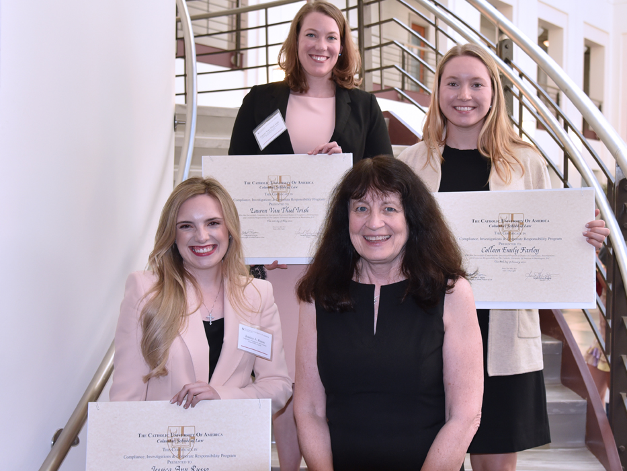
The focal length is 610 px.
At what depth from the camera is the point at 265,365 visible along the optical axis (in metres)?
1.78

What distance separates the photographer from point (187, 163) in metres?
2.64

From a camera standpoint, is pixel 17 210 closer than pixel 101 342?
Yes

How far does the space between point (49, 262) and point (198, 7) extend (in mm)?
6798

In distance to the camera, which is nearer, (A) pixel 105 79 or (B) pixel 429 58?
(A) pixel 105 79

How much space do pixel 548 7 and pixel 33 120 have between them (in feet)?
37.9

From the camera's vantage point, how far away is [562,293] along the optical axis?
1737mm

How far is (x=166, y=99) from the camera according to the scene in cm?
283

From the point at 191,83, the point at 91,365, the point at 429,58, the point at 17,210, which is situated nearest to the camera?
the point at 17,210

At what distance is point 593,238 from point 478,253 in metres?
0.32

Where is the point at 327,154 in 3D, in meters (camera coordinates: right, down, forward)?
(0.05, -0.26, 1.95)

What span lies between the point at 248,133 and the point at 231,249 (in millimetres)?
497

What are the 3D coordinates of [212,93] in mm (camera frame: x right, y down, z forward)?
(-1241, -1746, 7618)

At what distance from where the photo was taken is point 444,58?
1973 mm

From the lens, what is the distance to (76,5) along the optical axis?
195 cm

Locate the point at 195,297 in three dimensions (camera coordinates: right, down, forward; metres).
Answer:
(-0.34, 0.18, 1.80)

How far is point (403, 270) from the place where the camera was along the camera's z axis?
1.55m

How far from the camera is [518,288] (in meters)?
1.77

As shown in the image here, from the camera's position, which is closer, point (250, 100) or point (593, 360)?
point (250, 100)

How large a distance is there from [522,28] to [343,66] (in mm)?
9666

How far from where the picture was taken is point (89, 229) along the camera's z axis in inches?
81.3

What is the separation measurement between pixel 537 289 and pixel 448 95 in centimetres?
66

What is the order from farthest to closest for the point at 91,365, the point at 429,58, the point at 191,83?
the point at 429,58 → the point at 191,83 → the point at 91,365
